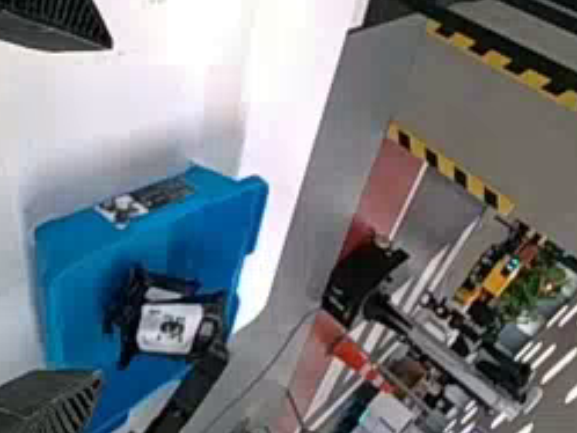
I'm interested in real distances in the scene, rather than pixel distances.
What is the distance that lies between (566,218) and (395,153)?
1.051m

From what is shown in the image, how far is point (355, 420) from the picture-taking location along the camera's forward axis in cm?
820.7

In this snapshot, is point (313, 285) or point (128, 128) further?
point (313, 285)

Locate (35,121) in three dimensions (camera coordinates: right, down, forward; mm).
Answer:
(-183, -69, 363)

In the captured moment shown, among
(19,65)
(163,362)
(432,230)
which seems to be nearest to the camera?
(19,65)

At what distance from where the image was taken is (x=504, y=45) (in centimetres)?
151.5

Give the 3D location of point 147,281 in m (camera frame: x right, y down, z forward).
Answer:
(-0.144, 0.066, 0.507)

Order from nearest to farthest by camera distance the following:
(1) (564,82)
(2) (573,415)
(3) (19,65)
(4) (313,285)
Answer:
(3) (19,65) < (1) (564,82) < (4) (313,285) < (2) (573,415)

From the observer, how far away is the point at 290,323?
3730 millimetres

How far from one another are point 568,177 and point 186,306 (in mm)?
2252

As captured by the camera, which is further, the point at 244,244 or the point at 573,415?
the point at 573,415

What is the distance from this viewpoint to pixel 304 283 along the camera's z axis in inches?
134.90

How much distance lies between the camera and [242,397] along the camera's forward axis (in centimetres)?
404.4

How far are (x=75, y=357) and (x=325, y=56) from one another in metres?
0.451

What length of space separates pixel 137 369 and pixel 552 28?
2601 millimetres

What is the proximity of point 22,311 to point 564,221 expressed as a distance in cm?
244.7

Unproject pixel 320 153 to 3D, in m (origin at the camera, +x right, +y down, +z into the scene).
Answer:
(0.157, -0.304, 2.461)

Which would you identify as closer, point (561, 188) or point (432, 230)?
point (561, 188)

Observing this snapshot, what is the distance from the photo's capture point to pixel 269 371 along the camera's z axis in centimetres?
413.3

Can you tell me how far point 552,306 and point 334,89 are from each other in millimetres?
9788

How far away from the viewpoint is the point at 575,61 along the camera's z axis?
2267 millimetres

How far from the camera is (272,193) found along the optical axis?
0.698m

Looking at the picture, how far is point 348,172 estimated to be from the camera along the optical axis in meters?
2.843
